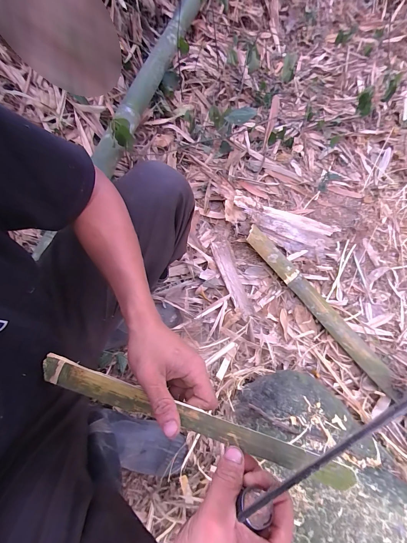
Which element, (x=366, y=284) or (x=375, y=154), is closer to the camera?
(x=366, y=284)

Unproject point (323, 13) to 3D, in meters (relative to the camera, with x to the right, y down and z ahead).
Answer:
(0.621, -1.342, 1.353)

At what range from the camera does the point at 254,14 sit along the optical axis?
1.277 meters

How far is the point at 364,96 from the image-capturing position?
0.991m

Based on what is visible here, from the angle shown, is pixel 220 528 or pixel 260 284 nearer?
pixel 220 528

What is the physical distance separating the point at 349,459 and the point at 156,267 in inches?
19.75

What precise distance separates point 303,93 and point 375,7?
2.503 ft

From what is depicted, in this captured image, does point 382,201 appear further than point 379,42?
No

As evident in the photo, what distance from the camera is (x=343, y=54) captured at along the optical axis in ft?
4.329

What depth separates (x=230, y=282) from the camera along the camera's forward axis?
86.2 cm

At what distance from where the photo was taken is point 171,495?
1.784 feet

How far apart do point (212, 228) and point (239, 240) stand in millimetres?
106

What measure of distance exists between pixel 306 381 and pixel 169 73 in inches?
45.94

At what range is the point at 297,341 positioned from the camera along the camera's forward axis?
0.843 metres

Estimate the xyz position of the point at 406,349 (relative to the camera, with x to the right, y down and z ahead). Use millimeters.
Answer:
(704, 270, 901)

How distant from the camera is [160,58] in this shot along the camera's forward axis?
922 millimetres

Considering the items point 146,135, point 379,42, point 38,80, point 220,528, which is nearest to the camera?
point 220,528

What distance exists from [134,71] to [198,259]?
0.748 metres

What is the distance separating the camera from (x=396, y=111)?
125.8 cm

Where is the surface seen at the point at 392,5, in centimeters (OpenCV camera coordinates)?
(102.5, -144.4, 141.4)

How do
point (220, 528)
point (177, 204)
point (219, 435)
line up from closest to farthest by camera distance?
point (220, 528) < point (219, 435) < point (177, 204)

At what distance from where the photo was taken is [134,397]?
282mm

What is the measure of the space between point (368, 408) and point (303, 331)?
27.9cm
